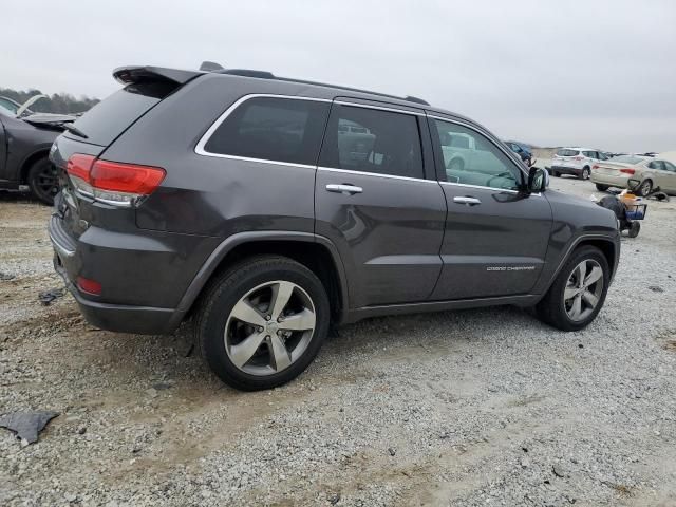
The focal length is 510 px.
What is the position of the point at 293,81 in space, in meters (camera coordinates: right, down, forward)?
(-0.27, -1.05, 3.14)

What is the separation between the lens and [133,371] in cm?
323

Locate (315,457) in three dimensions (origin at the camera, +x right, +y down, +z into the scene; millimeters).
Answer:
(-114, 1029, 2592)

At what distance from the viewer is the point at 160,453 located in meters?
2.51

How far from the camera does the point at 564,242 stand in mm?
4262

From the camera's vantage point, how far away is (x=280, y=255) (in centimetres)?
307

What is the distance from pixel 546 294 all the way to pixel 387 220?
2.02 meters

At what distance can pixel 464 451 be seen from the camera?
2758 millimetres

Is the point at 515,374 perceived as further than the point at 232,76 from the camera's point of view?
Yes

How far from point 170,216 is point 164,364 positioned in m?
1.19

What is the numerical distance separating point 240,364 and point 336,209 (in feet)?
3.49

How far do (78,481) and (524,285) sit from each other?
11.0ft

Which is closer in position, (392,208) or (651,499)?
(651,499)

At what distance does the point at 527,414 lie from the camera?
3170 millimetres

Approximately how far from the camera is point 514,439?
9.51 feet

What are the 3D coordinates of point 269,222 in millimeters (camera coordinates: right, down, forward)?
(-377, -172, 2848)

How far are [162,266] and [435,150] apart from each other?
2.01m

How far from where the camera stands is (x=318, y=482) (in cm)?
243

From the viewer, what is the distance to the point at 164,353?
3.47m

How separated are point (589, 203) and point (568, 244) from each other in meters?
0.56
